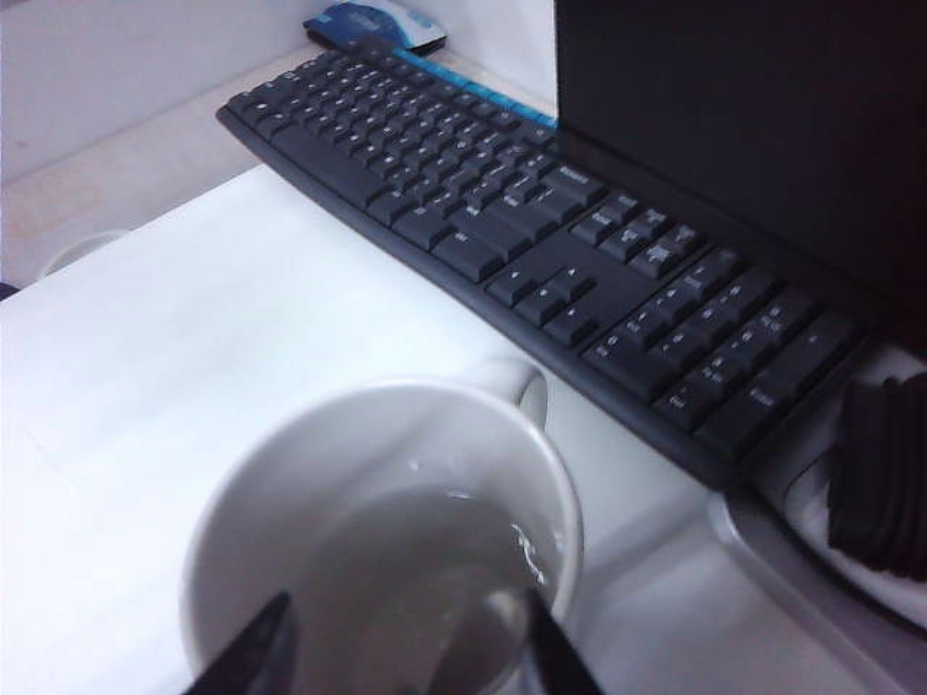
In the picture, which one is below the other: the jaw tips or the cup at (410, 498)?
The jaw tips appear below the cup at (410, 498) in the picture.
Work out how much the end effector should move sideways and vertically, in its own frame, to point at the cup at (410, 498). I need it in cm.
The in-plane displacement from the gripper axis to the cup at (410, 498) amounts to 0.9 cm to the left and 4.8 cm down.
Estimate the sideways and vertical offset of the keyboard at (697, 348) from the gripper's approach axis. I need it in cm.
You'd move 9.8 cm to the right and 6.1 cm down.
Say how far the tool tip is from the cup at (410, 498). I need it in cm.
The cup at (410, 498) is 8.4 cm away.
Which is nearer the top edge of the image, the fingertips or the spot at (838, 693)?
The fingertips are nearer the top of the image than the spot at (838, 693).
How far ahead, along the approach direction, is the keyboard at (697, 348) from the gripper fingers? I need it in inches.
About 6.7 in along the axis.
